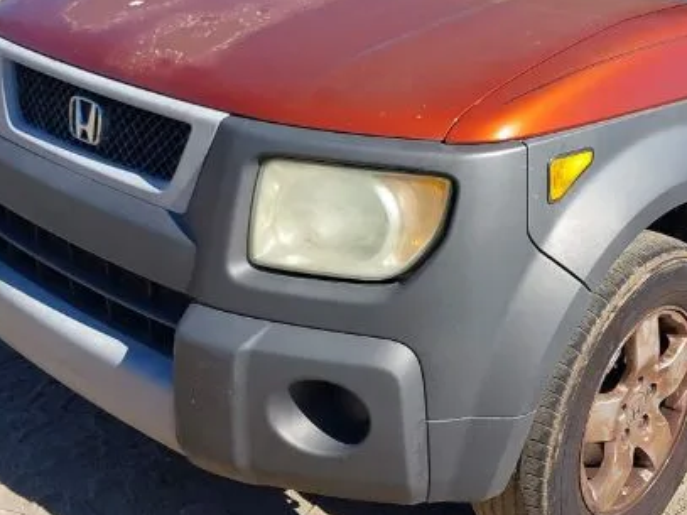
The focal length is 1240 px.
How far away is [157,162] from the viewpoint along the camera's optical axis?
2.80 meters

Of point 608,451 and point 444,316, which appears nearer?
point 444,316

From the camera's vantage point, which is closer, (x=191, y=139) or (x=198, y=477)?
(x=191, y=139)

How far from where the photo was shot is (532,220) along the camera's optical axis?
102 inches

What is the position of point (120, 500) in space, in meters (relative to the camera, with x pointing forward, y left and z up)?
(3.44, 0.59, -0.65)

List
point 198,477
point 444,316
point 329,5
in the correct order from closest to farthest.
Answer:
point 444,316
point 329,5
point 198,477

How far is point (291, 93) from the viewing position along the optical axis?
2622 millimetres

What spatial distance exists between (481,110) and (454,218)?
23cm

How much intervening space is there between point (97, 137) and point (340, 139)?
0.68 metres

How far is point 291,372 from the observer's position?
8.56 ft

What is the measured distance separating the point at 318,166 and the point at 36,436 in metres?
1.56

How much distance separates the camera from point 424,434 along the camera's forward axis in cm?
263

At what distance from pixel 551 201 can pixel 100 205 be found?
1.02 metres

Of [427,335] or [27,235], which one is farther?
[27,235]

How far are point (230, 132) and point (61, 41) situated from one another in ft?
2.31

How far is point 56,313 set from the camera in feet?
10.0

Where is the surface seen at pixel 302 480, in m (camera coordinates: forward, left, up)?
(2.74, 0.08, -0.48)

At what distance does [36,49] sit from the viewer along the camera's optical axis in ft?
10.2

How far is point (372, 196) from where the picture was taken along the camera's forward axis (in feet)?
8.41

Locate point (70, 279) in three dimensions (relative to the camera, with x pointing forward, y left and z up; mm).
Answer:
(3082, 661, -50)

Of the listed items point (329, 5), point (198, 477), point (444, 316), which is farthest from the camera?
point (198, 477)

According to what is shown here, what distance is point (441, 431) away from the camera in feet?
8.64

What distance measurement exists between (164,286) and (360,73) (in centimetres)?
64
